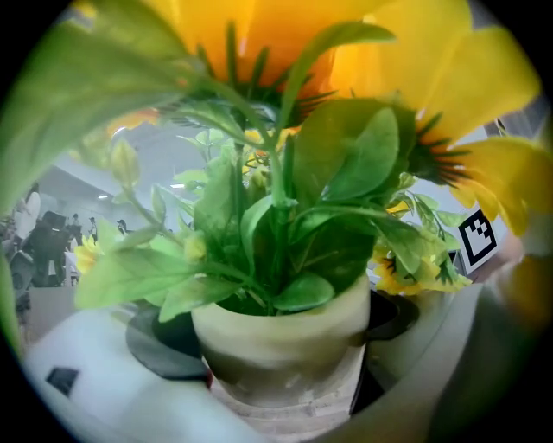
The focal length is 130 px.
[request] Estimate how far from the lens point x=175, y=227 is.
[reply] 4464 millimeters
